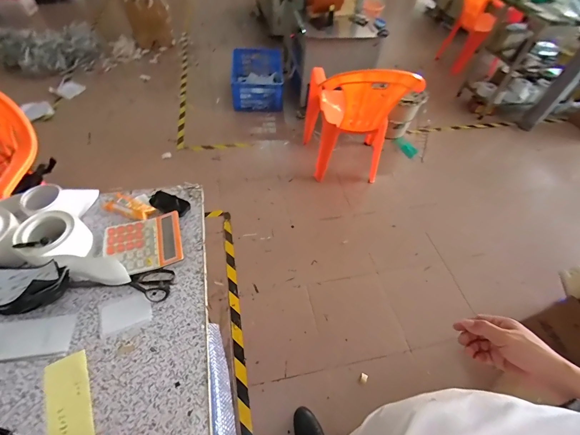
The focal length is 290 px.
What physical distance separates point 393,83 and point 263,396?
4.747ft

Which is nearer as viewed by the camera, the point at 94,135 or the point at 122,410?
the point at 122,410

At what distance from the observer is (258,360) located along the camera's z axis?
3.979 ft

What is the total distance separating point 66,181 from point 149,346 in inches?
66.59

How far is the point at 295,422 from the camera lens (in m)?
1.099

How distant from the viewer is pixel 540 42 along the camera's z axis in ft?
6.627

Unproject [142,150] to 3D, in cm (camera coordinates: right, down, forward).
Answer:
(-104.2, -47.2, 201.4)

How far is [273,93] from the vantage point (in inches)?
84.90

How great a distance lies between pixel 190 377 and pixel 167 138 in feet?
6.197

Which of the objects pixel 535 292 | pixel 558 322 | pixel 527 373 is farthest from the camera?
pixel 535 292

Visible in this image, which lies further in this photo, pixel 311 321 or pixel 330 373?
pixel 311 321

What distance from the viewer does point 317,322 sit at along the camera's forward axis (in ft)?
4.386

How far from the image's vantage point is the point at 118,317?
0.606 m

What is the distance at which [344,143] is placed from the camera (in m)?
2.006

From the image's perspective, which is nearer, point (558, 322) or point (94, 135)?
point (558, 322)

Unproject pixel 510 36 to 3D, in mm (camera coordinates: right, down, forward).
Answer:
(1570, -1290, 2032)

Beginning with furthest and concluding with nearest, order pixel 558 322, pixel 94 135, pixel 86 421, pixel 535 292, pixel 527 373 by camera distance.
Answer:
1. pixel 94 135
2. pixel 535 292
3. pixel 558 322
4. pixel 86 421
5. pixel 527 373

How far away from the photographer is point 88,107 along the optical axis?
7.134ft

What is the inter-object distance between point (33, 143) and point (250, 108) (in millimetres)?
1487

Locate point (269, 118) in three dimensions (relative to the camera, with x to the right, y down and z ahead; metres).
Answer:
(-0.167, -0.790, 2.285)

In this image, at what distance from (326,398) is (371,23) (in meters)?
2.321

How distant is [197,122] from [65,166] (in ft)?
2.982

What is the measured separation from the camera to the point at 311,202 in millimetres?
1723
